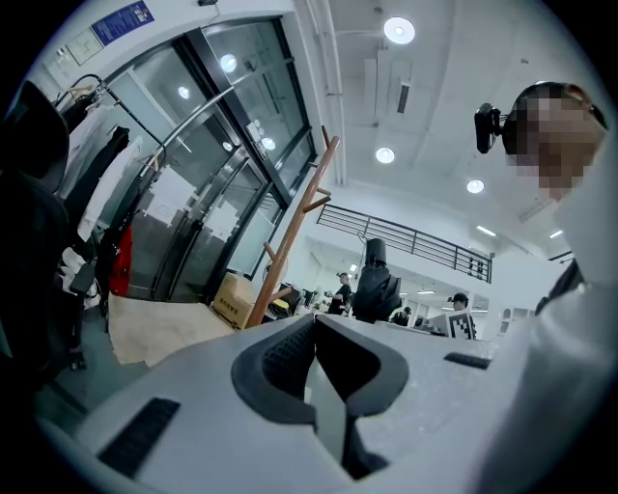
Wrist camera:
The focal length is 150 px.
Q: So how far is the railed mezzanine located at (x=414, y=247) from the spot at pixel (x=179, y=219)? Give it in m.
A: around 5.049 meters
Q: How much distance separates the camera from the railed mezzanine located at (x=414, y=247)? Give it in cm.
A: around 362.6 centimeters
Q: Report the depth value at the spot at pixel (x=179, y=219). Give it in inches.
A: around 52.8 inches
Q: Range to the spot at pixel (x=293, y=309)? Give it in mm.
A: around 2941 millimeters
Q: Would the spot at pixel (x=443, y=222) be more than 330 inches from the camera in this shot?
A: no
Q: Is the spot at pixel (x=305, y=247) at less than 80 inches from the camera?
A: no
